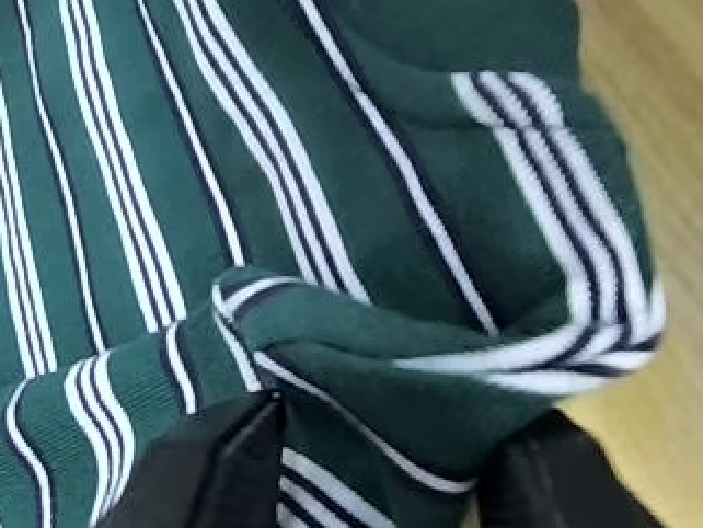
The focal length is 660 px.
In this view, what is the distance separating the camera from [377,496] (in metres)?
0.088

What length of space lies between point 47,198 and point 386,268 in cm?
10.0

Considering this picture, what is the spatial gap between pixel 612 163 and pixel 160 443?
2.89 inches

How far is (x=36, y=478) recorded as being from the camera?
127 millimetres

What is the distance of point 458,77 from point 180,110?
6.6 cm

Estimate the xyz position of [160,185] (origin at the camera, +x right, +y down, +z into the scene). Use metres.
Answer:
(-0.042, -0.017, 0.147)

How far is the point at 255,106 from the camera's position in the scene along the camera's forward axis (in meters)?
0.138

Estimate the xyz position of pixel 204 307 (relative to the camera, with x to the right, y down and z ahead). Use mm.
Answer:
(-29, 9, 129)

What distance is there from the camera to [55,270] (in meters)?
0.157

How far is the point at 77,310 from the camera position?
0.151 meters

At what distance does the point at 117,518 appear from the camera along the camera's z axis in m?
0.064

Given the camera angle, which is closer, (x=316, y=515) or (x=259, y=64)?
(x=316, y=515)

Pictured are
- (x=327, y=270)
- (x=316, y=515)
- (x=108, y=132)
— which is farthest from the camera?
(x=108, y=132)

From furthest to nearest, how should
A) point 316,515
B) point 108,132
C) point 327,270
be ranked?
point 108,132 → point 327,270 → point 316,515

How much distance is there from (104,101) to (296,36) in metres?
0.056

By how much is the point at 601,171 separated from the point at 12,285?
0.136m

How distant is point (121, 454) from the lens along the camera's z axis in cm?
12.0

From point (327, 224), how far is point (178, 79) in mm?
57

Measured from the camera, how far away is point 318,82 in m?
0.131

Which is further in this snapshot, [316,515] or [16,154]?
[16,154]

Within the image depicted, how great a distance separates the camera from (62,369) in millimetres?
142

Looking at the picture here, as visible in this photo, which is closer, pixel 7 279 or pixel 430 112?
pixel 430 112

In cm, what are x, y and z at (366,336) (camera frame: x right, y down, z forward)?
(0.2, 1.0, 9.1)
